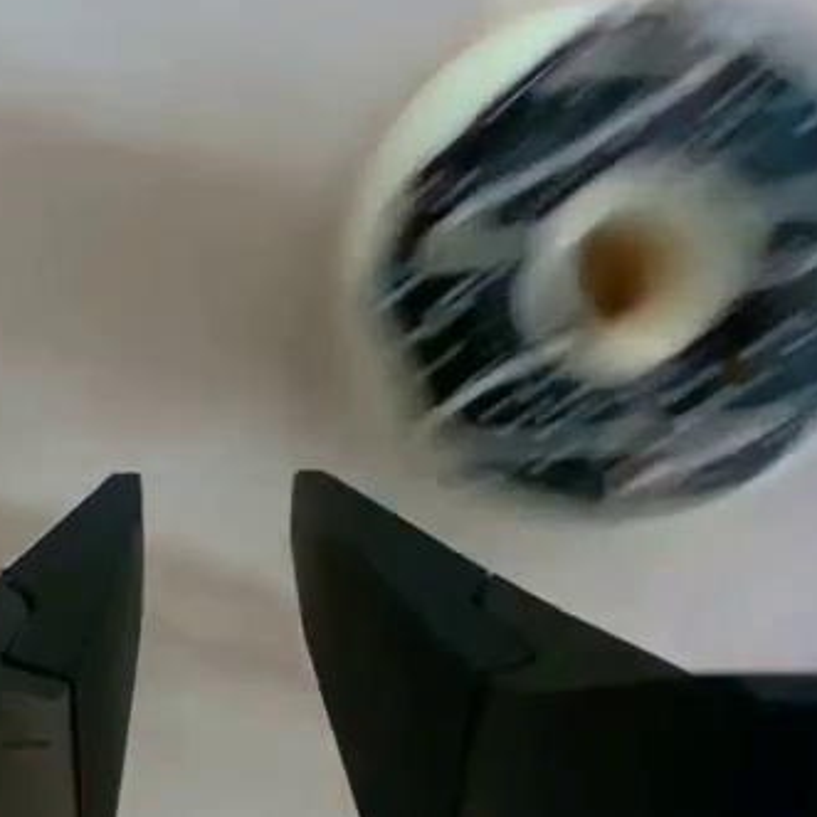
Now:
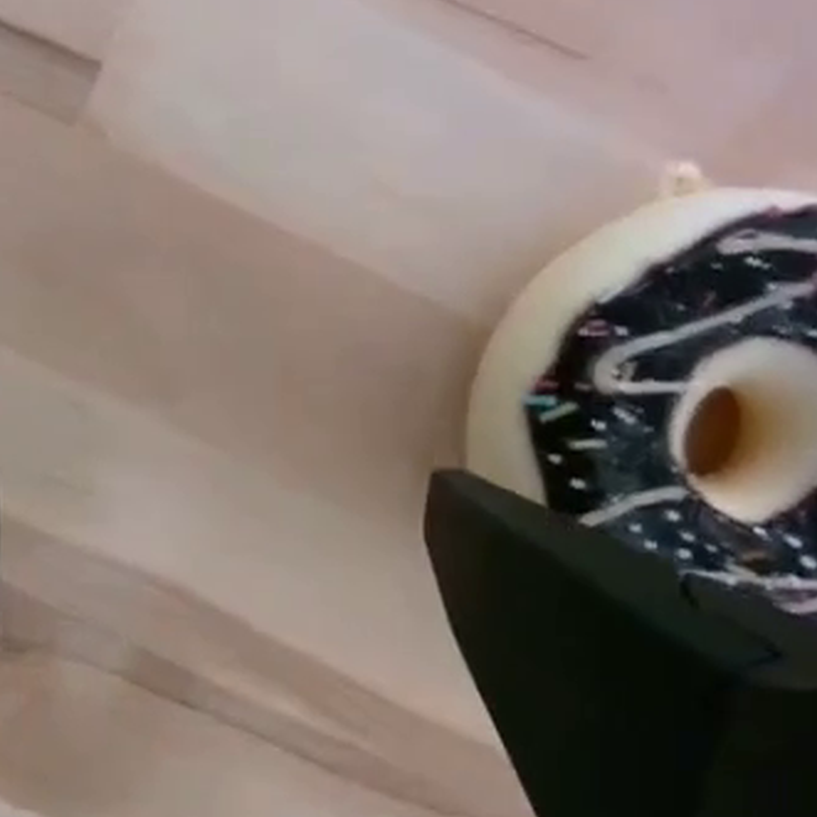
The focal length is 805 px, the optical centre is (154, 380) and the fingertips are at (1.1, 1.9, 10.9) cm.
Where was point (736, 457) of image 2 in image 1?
[646, 289]
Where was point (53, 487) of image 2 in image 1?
out of view
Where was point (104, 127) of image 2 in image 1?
out of view
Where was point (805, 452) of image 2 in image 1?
[704, 277]
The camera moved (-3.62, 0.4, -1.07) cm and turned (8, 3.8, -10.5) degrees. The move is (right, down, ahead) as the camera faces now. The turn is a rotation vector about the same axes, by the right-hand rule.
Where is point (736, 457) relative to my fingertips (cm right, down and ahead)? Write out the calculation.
Match in image 1: (646, 289)
Lens distortion: small
With the camera's turn undone = (646, 289) rotated by (-8, -3.8, 10.5) degrees = (574, 486)
Disparity in x = 574 − 736 = -162 px
Pixels from centre = 574 − 154 = 420 px
Depth = (focal length × move right − pixels from centre × move ahead) ÷ disparity = (805 × (-3.62) − 420 × (-1.07)) ÷ (-162) = (-2914.1 − (-449.4)) ÷ (-162) = -2464.7 ÷ (-162) = 15.2 cm
Right of the camera ≈ 11.2 cm
Down from the camera ≈ 1.5 cm
Offset = (right, down, depth) − fingertips = (11.2, 1.5, 15.2) − (1.1, 1.9, 10.9) = (10.1, -0.4, 4.3) cm
Would closing now pinch that exact spot? no
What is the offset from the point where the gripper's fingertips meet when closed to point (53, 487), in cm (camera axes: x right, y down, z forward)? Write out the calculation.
Match in image 1: out of view, so can't triangulate
Estimated depth ≈ 16.4 cm
Right of the camera = (x − centre x) × depth ÷ focal length = (53 − 154) × 16.4 ÷ 805 = -2.1 cm
Down from the camera = (y − centre y) × depth ÷ focal length = (487 − 380) × 16.4 ÷ 805 = 2.2 cm
Offset = (right, down, depth) − fingertips = (-2.1, 2.2, 16.4) − (1.1, 1.9, 10.9) = (-3.2, 0.3, 5.5) cm
Would closing now pinch that exact spot? no
